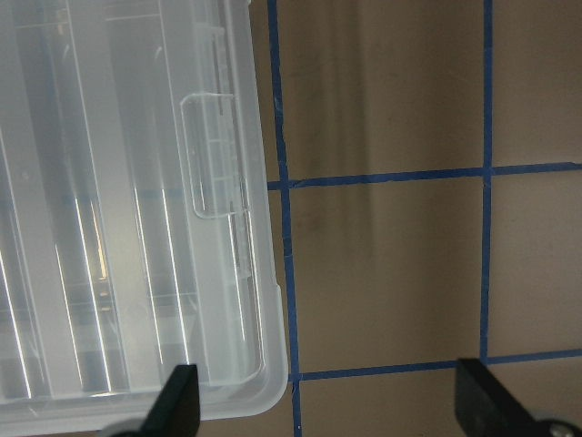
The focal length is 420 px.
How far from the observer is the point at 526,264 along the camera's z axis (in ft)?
1.687

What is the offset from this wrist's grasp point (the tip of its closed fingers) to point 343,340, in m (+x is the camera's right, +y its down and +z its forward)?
(0.050, 0.093, 0.359)

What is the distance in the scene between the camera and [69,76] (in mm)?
397

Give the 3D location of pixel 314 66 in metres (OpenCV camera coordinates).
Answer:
(0.023, -0.167, 0.464)

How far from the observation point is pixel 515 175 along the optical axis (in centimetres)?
49.5

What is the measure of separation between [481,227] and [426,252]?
0.071 meters

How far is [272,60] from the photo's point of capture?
0.461 meters

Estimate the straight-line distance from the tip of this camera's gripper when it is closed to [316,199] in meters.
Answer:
0.338

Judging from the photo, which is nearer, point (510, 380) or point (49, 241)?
point (49, 241)

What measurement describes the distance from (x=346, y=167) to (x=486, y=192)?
169 mm

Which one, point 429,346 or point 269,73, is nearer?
point 269,73

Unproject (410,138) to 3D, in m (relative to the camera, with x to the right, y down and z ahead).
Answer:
(0.134, -0.091, 0.482)

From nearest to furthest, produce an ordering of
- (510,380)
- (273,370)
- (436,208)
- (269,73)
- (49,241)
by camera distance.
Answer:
1. (273,370)
2. (49,241)
3. (269,73)
4. (436,208)
5. (510,380)

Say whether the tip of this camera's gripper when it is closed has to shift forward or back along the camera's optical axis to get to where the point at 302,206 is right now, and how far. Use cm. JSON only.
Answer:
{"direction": "forward", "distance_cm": 32.9}

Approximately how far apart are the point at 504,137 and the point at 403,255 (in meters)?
0.178

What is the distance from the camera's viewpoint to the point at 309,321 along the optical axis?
51.3 centimetres

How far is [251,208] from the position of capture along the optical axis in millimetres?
331

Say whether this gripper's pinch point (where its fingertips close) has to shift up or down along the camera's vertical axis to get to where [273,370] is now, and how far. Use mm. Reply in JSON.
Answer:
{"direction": "down", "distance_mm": 67}

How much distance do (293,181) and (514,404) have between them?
15.19 inches

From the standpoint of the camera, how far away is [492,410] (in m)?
0.118

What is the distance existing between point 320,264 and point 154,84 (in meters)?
0.265

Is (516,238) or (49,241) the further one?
(516,238)

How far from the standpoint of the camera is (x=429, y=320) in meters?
0.521

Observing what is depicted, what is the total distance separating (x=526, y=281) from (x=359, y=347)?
219mm

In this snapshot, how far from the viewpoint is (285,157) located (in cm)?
47.9

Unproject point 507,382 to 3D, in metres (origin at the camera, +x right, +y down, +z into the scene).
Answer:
(0.275, 0.210, 0.540)

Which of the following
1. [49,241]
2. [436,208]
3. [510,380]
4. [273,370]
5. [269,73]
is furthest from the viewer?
[510,380]
